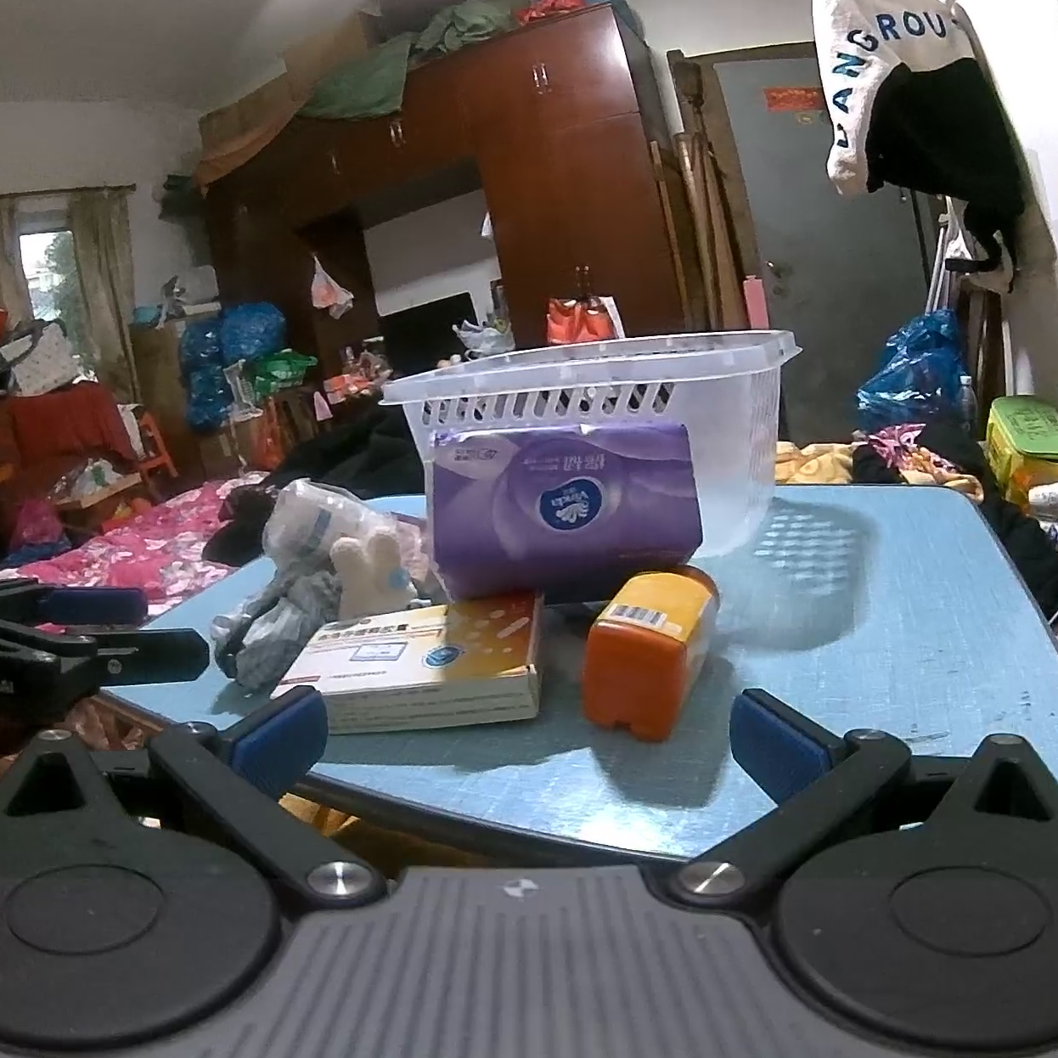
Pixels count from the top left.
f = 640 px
If the robot picked up the blue bag near <917, 383> and set it down at the purple pack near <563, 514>, would the object move farther from the camera or closer to the camera?
Closer.
In relation to the blue bag near <917, 383>, is the purple pack right or left in the image?
Left.
Would a finger opening of 20 cm be wide enough for the purple pack?
Yes.
